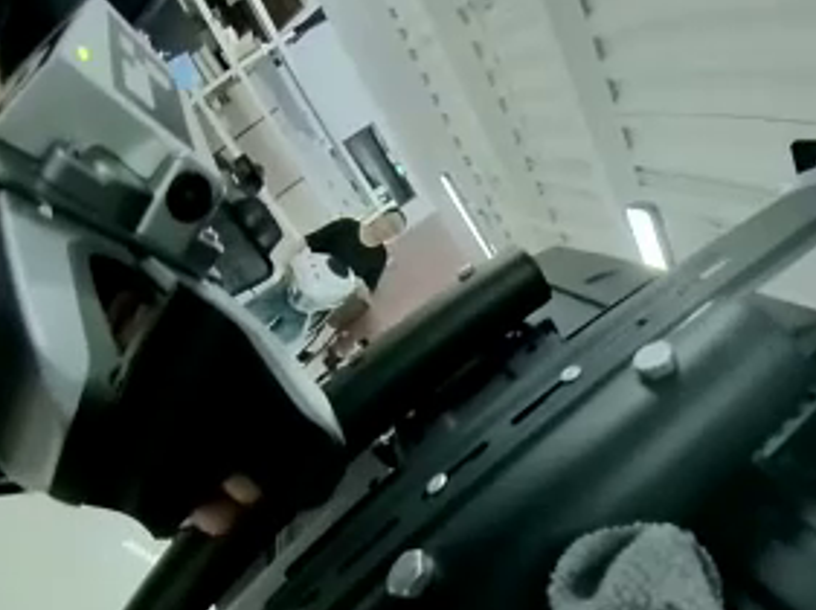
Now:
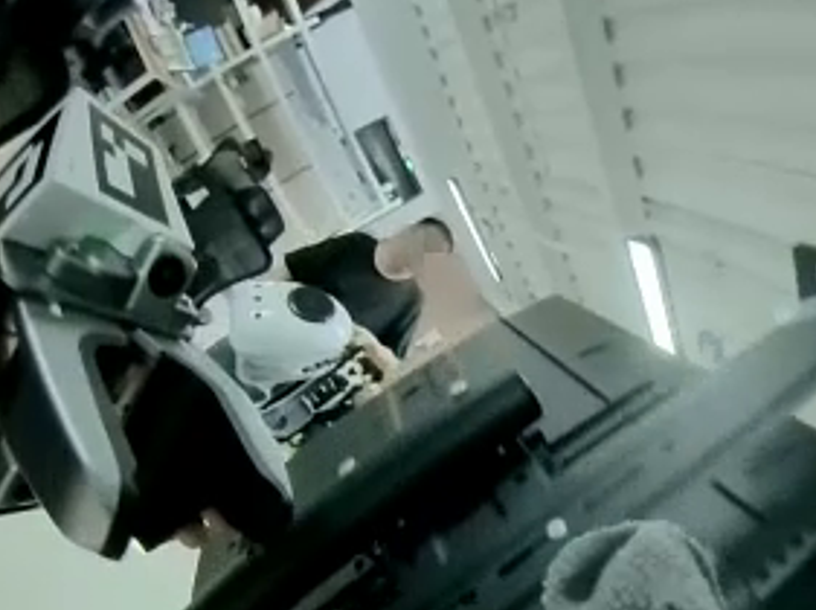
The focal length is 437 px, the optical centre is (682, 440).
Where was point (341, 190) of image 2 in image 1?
[335, 198]
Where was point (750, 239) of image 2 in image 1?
[750, 195]
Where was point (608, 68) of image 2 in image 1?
[589, 43]
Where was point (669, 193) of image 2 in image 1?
[662, 160]
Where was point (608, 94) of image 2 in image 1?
[591, 69]
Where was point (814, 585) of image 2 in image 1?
out of view
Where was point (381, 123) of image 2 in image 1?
[368, 130]
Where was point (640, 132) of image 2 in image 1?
[627, 102]
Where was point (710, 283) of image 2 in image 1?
hidden
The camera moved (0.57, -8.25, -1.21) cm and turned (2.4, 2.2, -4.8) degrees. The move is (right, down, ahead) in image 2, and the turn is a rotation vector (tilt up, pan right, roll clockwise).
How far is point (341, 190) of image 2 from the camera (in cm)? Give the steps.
Match in image 1: (335, 198)
Lens distortion: too large to triangulate
Estimated depth ~ 357.6 cm
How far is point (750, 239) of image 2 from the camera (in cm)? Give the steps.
Match in image 1: (750, 195)
Lens distortion: too large to triangulate
Estimated depth ~ 199.7 cm
